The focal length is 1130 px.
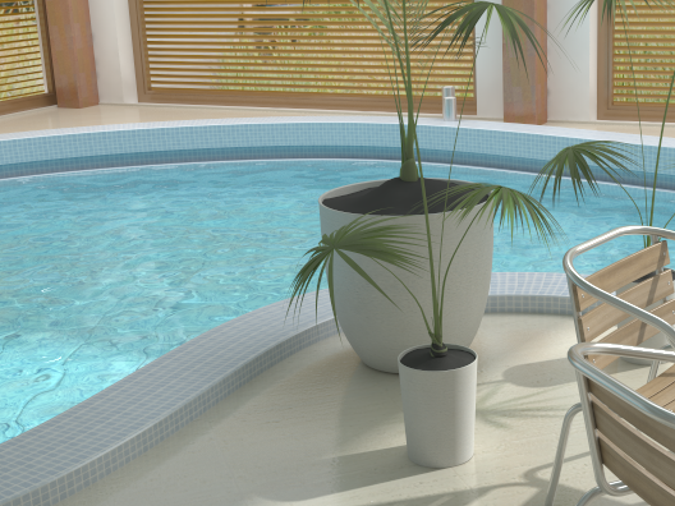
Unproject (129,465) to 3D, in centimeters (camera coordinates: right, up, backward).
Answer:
(-65, -67, -365)

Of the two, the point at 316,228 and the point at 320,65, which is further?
the point at 320,65

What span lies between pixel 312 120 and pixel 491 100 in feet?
5.26

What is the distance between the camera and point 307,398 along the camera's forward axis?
13.4 feet

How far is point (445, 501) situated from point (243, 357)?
1276 mm

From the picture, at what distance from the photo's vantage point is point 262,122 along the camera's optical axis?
10031mm

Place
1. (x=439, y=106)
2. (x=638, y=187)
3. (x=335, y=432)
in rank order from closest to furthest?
(x=335, y=432), (x=638, y=187), (x=439, y=106)

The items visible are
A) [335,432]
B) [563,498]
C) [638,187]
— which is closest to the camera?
[563,498]

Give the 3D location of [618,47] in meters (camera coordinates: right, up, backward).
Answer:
(2.48, 1.81, -9.83)

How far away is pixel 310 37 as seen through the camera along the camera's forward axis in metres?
11.3

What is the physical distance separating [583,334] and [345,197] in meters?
1.63

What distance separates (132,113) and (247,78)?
1223 mm

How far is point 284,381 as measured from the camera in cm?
426

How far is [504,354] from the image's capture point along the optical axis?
4.39 meters

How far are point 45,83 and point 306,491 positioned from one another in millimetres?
9967

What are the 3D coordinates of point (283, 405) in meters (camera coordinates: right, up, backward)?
(-0.19, -0.54, -4.03)

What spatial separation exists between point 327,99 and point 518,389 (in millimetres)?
7413

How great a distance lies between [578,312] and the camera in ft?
9.81

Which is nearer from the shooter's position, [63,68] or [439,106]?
[439,106]

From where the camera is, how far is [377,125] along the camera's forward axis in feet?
31.9

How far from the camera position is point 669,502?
2.22 metres

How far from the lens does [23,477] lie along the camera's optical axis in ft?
11.3

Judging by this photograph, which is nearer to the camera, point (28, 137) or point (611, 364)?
point (611, 364)
